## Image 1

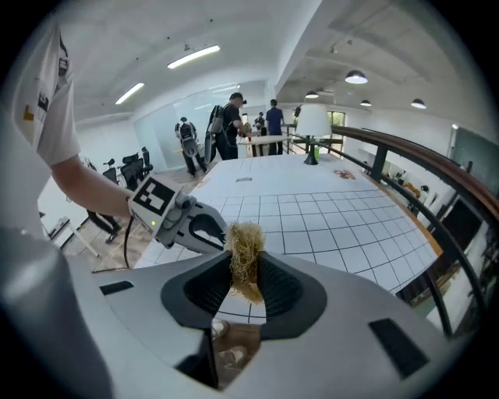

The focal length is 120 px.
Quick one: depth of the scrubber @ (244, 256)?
10.7 centimetres.
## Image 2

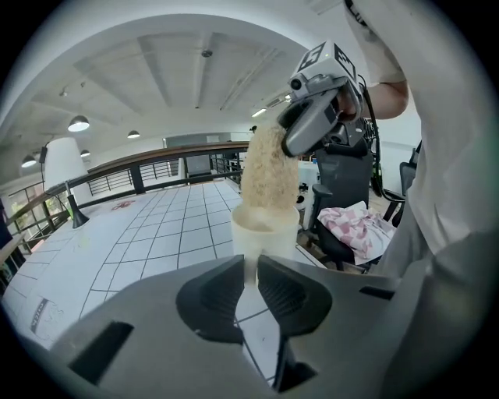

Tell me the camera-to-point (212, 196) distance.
46.3 centimetres.
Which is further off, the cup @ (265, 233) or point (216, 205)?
Point (216, 205).
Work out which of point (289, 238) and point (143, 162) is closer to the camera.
Point (289, 238).
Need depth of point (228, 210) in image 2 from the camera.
35.2 centimetres.
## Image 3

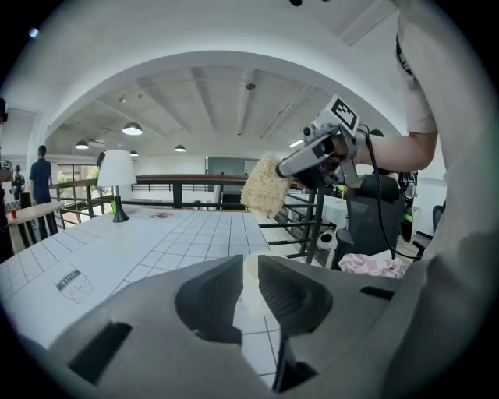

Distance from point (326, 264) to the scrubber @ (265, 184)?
157.2 centimetres.
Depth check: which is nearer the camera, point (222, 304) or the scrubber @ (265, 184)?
Point (222, 304).
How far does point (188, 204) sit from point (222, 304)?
94.5 centimetres.
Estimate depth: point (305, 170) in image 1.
63.9 centimetres.
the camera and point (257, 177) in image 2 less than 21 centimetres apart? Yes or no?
Yes.
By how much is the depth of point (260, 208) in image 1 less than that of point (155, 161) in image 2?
21.4 centimetres.
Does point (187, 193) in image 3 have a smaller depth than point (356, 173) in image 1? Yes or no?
No.
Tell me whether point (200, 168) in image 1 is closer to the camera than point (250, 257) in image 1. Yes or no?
No.
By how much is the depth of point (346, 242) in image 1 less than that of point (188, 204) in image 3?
63.8 centimetres.
